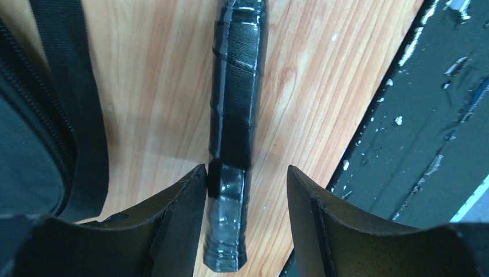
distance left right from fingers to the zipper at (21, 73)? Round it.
The left-right offset of the zipper at (21, 73) with respect to the end effector is 0.09m to the left.
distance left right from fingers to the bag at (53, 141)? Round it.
The left-right offset of the bag with respect to the end effector is 0.09m to the left.
